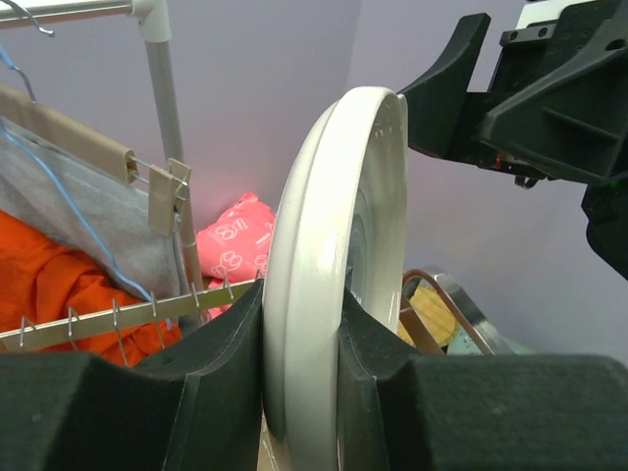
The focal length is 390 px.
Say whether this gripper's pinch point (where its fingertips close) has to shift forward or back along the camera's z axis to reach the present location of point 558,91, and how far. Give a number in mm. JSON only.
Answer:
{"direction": "forward", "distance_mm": 31}

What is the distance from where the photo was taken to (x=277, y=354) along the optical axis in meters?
0.099

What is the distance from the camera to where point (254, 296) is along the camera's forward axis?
0.122 metres

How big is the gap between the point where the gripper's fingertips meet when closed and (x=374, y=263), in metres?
0.113

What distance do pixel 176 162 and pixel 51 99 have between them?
34.0cm

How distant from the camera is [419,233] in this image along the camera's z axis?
0.916 metres

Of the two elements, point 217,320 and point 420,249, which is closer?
point 217,320

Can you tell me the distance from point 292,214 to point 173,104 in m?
0.334

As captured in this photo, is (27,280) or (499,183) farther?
(499,183)

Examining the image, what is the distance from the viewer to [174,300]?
327 mm

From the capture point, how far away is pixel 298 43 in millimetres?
716

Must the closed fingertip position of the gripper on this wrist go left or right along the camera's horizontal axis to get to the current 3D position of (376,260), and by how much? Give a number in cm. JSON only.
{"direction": "right", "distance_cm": 4.6}

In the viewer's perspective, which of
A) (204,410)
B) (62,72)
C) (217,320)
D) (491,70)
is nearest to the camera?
(204,410)

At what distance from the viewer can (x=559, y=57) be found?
22.5cm

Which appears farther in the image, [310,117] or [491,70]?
[310,117]

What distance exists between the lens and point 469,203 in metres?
0.790

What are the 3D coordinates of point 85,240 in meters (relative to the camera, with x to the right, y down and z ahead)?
(-0.224, 0.001, 0.370)

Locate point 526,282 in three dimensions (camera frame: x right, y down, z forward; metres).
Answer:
(0.427, 0.085, 0.776)

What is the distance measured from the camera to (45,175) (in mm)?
331

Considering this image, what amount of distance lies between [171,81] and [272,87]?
0.401m

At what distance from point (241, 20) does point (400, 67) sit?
0.328 meters

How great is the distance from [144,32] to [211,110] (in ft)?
1.148

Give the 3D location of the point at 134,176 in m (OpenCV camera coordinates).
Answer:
(-0.136, -0.048, 0.287)

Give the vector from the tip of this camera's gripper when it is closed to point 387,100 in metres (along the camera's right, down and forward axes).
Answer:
(0.035, -0.075, 0.006)

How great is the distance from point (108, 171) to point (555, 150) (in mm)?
296

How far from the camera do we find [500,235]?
0.771 metres

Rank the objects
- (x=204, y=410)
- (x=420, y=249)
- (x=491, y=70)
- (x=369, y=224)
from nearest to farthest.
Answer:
1. (x=204, y=410)
2. (x=369, y=224)
3. (x=491, y=70)
4. (x=420, y=249)
